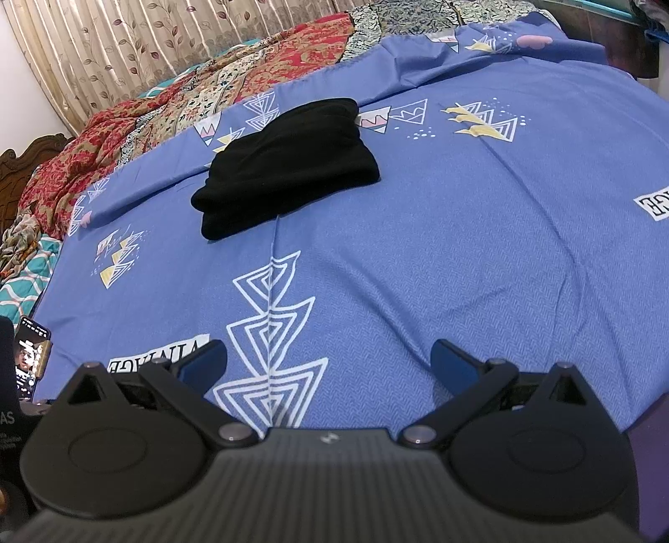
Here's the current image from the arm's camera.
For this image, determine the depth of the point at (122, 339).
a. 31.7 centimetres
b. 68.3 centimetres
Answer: a.
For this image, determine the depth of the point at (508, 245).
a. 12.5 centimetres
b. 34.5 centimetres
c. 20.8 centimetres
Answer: c.
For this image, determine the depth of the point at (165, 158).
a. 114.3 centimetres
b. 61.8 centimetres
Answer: b.
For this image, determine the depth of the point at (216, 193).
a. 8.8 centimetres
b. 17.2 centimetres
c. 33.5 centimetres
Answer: c.
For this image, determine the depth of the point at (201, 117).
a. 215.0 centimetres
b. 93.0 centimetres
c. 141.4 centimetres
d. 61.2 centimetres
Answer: d.
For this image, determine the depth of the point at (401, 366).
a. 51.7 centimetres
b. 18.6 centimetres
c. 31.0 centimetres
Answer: b.
